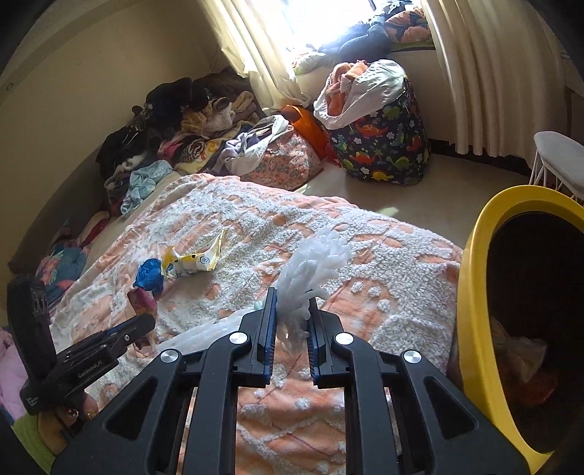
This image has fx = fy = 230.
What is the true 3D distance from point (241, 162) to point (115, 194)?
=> About 929 millimetres
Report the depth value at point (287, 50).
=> About 1221 millimetres
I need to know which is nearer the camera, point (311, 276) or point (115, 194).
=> Point (311, 276)
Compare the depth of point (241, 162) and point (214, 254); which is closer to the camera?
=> Point (214, 254)
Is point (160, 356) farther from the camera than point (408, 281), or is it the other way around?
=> Point (408, 281)
